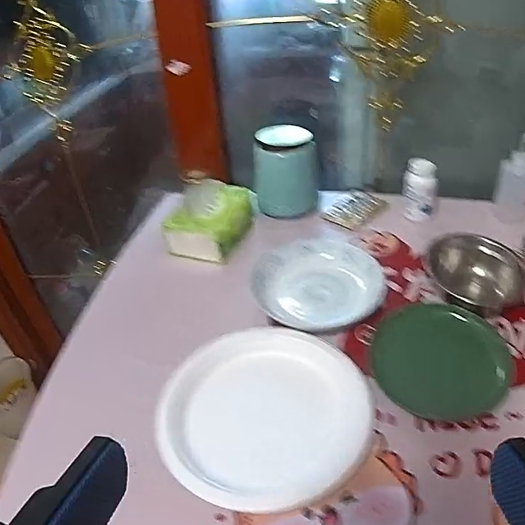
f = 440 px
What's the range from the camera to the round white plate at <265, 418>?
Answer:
It's 46.3 cm away.
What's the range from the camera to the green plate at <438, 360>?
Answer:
It's 50.2 cm away.
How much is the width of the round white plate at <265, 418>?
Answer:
23.7 cm or so.
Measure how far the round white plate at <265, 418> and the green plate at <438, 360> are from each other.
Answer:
approx 21.4 cm
